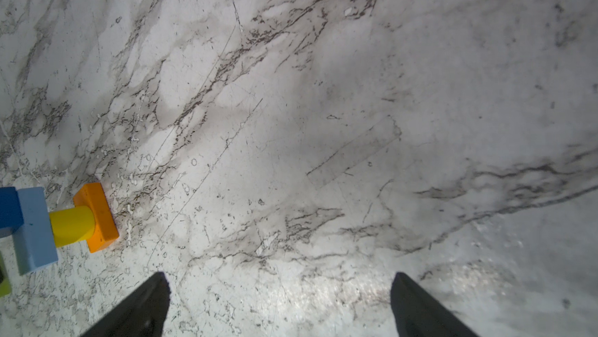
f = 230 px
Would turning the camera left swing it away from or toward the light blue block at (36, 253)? toward
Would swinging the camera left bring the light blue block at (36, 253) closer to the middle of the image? yes
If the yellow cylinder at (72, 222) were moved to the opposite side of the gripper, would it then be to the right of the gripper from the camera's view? yes
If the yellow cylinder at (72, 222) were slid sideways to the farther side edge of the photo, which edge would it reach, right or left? right
